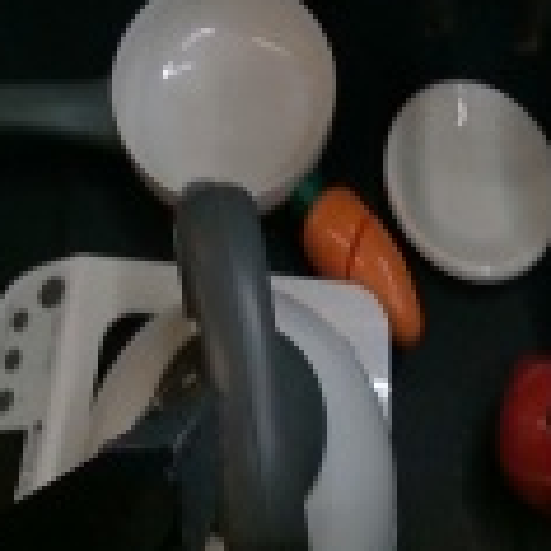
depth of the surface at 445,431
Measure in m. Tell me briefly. Measured from the camera, the surface at 445,431 is 0.358 m away.
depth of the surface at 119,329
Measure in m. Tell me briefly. Measured from the camera, the surface at 119,329 is 0.341 m away.
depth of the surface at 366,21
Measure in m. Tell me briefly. Measured from the camera, the surface at 366,21 is 0.467 m away.
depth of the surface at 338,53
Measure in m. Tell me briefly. Measured from the camera, the surface at 338,53 is 0.454 m away.
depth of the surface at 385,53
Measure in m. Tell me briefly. Measured from the camera, the surface at 385,53 is 0.456 m away.
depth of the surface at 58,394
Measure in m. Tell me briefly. Measured from the camera, the surface at 58,394 is 0.320 m away.
